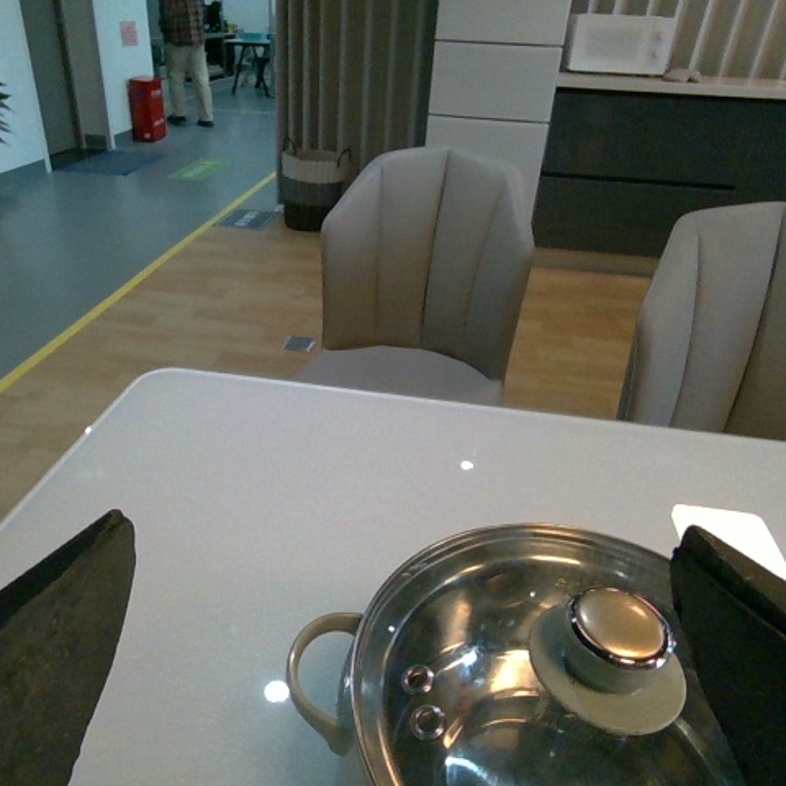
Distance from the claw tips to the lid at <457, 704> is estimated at 32.2 cm.
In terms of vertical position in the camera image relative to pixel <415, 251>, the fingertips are further down.
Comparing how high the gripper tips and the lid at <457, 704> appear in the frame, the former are higher.
